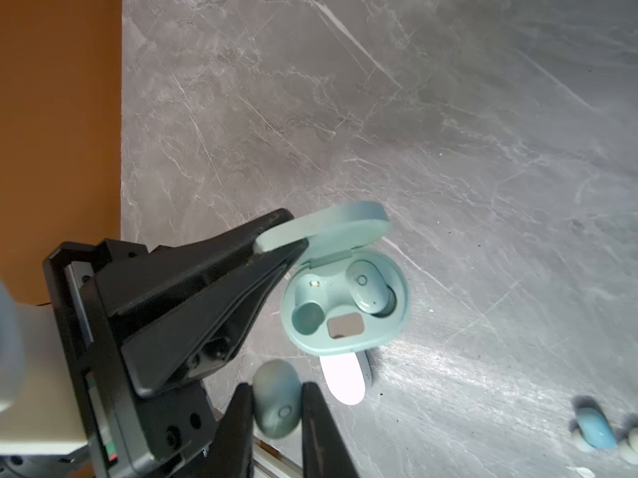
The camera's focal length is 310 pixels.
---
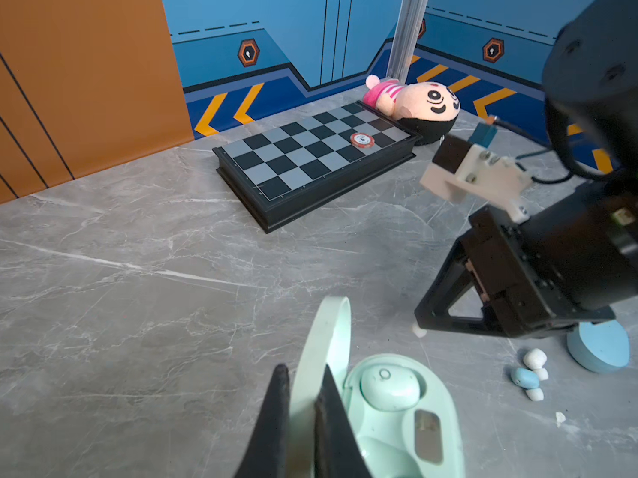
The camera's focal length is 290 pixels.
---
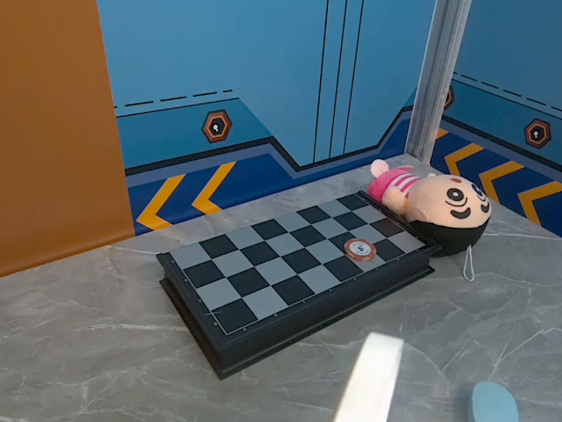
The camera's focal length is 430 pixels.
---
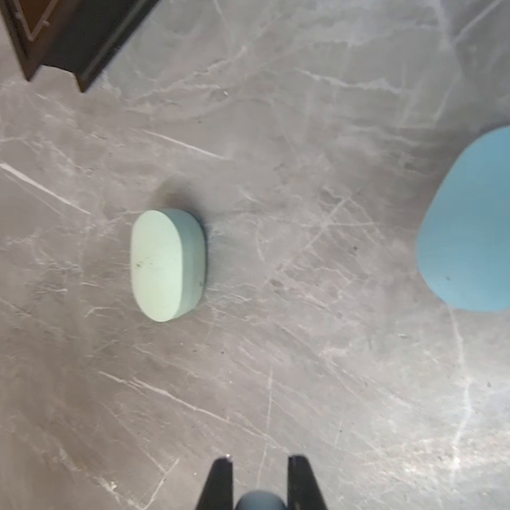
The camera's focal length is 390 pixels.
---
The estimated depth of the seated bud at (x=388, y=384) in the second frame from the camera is 0.109 metres.
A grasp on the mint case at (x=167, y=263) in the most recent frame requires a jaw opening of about 0.044 metres.
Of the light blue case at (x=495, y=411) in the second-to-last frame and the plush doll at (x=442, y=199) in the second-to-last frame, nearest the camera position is the light blue case.
